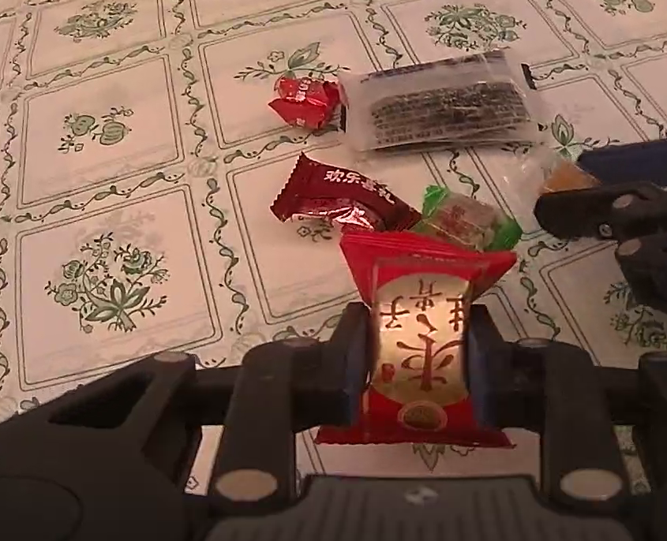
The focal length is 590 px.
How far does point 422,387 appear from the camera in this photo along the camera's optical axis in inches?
5.25

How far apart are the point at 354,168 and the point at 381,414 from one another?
13.1 centimetres

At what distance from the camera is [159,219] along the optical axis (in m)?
0.239

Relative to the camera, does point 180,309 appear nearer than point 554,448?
No

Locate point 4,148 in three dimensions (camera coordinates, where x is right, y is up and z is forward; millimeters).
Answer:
(-171, 54, 266)

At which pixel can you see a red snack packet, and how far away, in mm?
(421,307), 140 mm

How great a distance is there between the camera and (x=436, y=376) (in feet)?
0.432

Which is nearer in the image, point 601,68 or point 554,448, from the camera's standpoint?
point 554,448

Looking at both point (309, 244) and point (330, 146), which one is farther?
point (330, 146)

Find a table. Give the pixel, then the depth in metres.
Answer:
[120,70], 0.287 metres

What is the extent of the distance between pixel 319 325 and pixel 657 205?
4.76 inches

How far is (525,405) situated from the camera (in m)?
0.096

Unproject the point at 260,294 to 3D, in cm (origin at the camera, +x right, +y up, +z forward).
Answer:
(-2.7, -0.9, 21.9)

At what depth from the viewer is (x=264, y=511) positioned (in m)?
0.064

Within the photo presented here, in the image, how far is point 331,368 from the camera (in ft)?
0.339

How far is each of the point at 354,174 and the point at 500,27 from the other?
13.4 cm

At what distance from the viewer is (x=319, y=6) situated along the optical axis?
11.89 inches

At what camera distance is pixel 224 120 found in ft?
0.867

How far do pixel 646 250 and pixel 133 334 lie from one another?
17.7 centimetres
